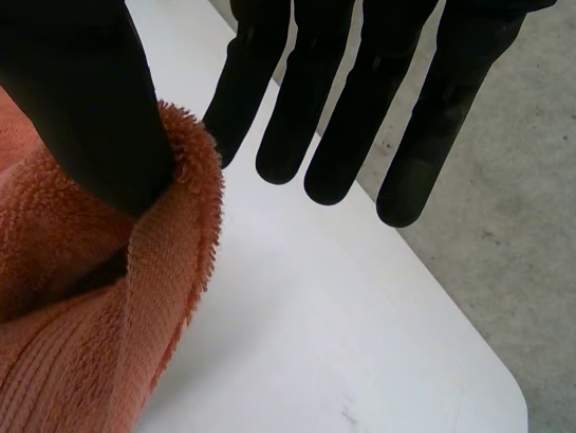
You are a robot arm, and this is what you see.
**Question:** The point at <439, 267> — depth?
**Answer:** About 68.3 centimeters.

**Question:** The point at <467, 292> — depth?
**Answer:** About 67.1 centimeters.

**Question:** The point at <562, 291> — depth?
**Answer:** About 60.8 centimeters.

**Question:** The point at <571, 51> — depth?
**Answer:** About 53.6 centimeters.

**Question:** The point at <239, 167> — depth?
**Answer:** About 49.2 centimeters.

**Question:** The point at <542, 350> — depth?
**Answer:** About 64.0 centimeters.

